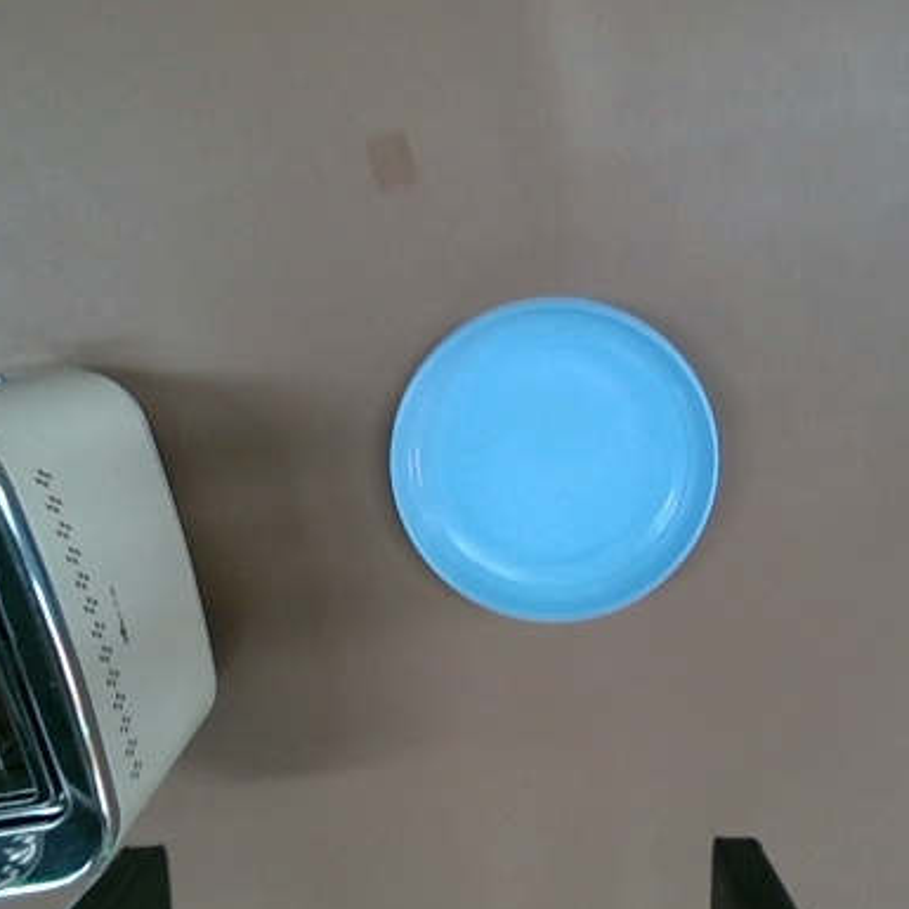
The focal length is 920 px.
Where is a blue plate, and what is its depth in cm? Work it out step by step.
Position in the image: (553, 428)
Endpoints: (393, 459), (716, 459)
Size in pixels = 716 − 393 = 323 px
Real size ≈ 19.6 cm
Depth = focal length × real size / size in pixels = 920 × 19.6 / 323 = 55.8 cm
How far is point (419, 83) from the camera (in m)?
0.519
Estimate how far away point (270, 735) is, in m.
0.629
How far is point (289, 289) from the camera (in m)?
0.550
